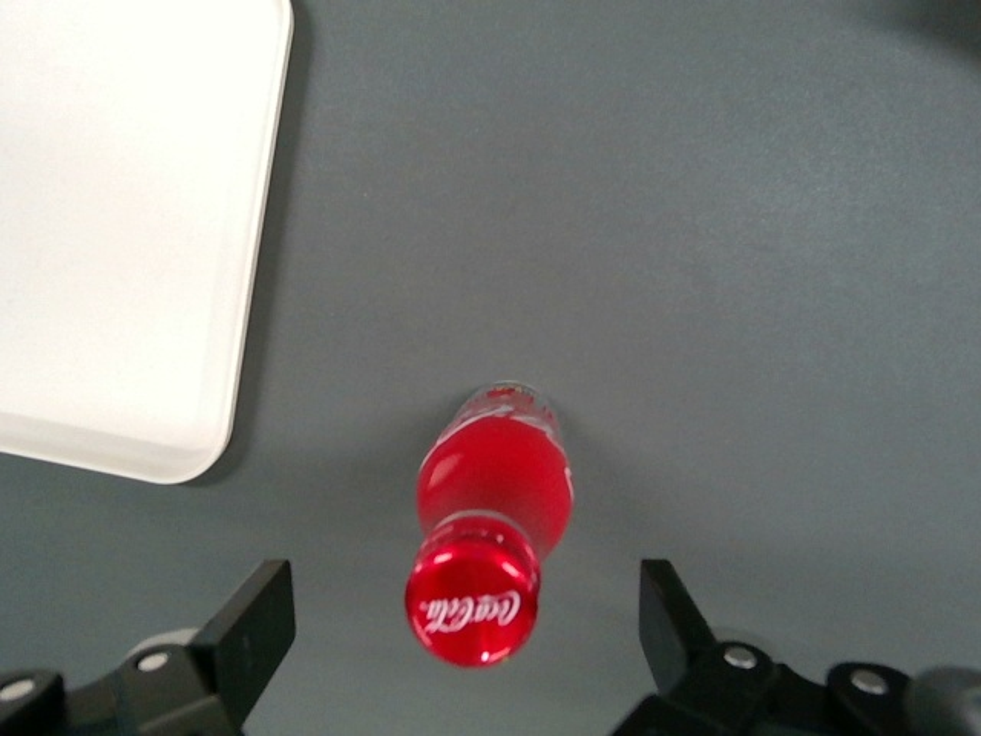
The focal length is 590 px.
Prompt: Hey, if the robot just pushed the gripper straight forward, would it end up more than 1 centimetre off from the bottle at pixel (x=495, y=479)? True or false?
Response: true

Prompt: In the photo, is the bottle at pixel (x=495, y=479) further right or further left than the tray at pixel (x=141, y=106)?
Response: right

Prompt: Camera-relative depth: does the tray at pixel (x=141, y=106) move closer or farther to get to the bottle at pixel (x=495, y=479)?
Response: closer

Prompt: Please state whether the tray at pixel (x=141, y=106) is down or up from the bottle at pixel (x=495, y=479) in the image frame.
Response: up

